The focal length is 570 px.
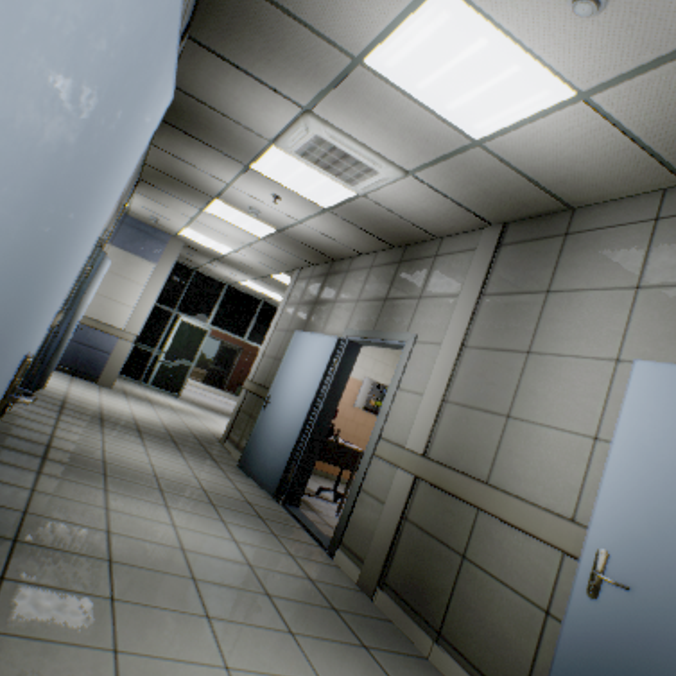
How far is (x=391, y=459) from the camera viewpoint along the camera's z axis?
5.11m

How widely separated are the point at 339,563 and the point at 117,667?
2.94 m

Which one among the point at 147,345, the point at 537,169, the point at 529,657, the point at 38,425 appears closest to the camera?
the point at 529,657

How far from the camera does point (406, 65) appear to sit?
3.32 m

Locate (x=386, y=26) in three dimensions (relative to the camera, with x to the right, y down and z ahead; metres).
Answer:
(0.28, -1.76, 3.05)

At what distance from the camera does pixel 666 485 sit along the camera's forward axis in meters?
2.58

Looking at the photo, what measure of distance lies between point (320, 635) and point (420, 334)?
2841mm

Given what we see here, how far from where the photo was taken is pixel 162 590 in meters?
3.47

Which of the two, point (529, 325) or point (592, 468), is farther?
point (529, 325)

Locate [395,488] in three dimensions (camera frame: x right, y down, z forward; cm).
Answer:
(51, 124, 493)

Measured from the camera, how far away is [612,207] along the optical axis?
3831mm

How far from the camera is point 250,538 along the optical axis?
16.8ft

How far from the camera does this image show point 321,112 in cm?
436

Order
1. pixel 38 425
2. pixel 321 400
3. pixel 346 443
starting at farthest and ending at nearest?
1. pixel 346 443
2. pixel 321 400
3. pixel 38 425

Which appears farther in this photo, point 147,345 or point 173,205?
point 147,345

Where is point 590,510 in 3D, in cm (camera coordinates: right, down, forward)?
(141, 94, 314)

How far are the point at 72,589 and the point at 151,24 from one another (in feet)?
9.15

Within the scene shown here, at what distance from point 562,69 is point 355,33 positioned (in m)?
1.22

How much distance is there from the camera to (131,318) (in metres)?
12.2

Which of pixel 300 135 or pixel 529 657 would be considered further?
pixel 300 135

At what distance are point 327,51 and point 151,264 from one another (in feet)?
31.3

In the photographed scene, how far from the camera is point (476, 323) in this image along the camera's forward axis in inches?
190

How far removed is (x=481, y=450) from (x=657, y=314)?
1.59m
